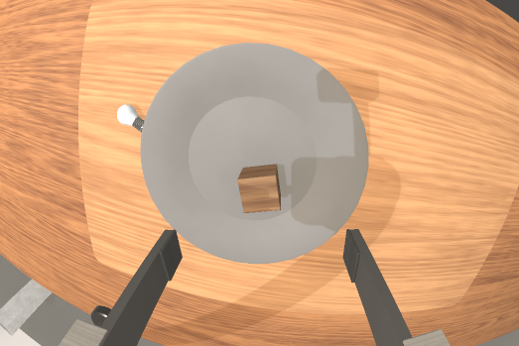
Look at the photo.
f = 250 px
(1) How far is it from the fingertips to the block?
Solution: 86 mm
(2) Vertically, in the tool's frame, how far is it from the tool tip's line to the plate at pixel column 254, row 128?
Solution: Up: 43 mm
(3) How far across, left or right, is the bulb from the jaws?
Solution: Left: 135 mm
(4) What's the forward offset of the bulb from the fingertips along the tool axis?
Solution: 109 mm
(5) Ignoring left-right and up-down, how far ahead of the fingers along the gripper's axis is the plate?
Solution: 119 mm
(6) Which direction, up or down in its own view, must the hand go to point right at the bulb?
Solution: Up
